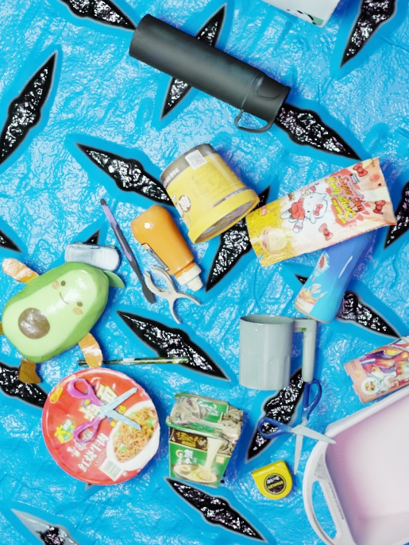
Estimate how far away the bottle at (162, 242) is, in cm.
113.7
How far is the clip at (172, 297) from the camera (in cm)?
115.9
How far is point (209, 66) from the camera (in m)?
1.056
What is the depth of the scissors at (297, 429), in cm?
110.5
